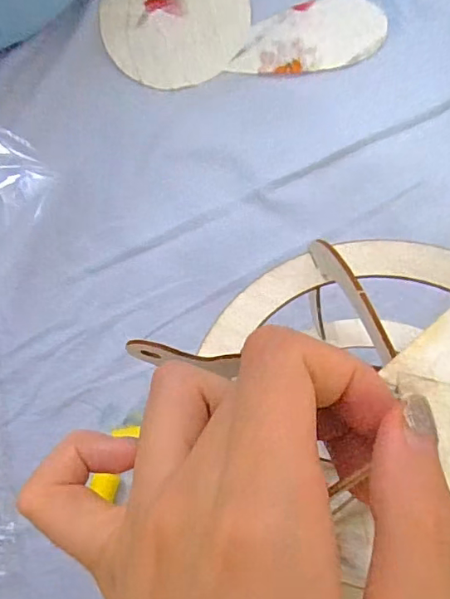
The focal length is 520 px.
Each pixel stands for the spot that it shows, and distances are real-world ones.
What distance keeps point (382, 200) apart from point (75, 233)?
0.213 meters

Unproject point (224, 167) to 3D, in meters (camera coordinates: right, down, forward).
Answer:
(-0.001, -0.092, 0.365)

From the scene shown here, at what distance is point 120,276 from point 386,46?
0.245 meters

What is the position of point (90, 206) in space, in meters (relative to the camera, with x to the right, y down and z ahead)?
(-0.096, -0.066, 0.366)

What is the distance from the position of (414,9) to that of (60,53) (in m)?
0.255

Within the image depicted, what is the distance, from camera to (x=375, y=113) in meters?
0.365

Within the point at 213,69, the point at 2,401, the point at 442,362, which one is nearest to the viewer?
the point at 442,362

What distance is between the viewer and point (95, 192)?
14.49 inches

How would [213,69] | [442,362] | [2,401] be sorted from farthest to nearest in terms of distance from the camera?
[213,69] > [2,401] > [442,362]

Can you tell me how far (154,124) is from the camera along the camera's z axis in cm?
37.6

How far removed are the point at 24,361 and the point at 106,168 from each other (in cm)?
14.9

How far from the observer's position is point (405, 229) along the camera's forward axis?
1.153 feet

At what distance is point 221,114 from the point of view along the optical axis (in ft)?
1.226

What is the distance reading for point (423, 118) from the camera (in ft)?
1.188

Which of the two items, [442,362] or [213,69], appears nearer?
[442,362]

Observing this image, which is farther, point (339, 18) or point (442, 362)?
point (339, 18)

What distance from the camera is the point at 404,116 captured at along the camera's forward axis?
0.363 metres

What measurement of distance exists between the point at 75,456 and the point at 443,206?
29.9cm

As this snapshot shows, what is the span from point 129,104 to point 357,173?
0.170 m

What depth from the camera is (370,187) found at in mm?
357

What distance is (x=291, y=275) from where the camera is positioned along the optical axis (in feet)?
0.718

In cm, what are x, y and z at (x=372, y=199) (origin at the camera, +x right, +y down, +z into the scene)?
(9.9, -6.7, 35.6)
